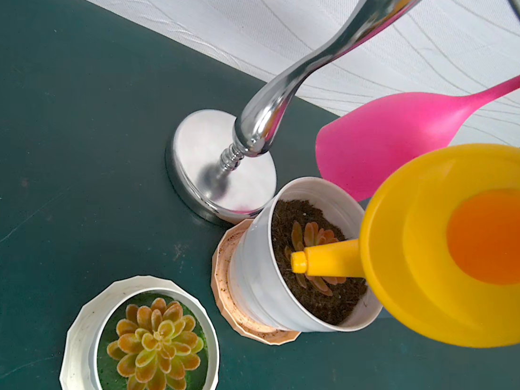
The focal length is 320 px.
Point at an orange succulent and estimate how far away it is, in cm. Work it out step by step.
Pixel: (157, 344)
Opposite edges: (113, 357), (199, 337)
Size in pixels = √((199 - 113)² + (357 - 337)²) = 88 px
Physical size ≈ 6.0 cm
Distance = focal length · physical size / size in pixels = 320 · 6.0 / 88 = 21.8 cm
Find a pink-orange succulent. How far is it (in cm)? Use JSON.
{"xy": [312, 236], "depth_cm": 28.3}
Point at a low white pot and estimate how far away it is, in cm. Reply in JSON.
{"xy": [264, 299], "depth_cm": 26.9}
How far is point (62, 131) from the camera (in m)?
0.330
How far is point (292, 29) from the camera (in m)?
0.470
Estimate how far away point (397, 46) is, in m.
0.486
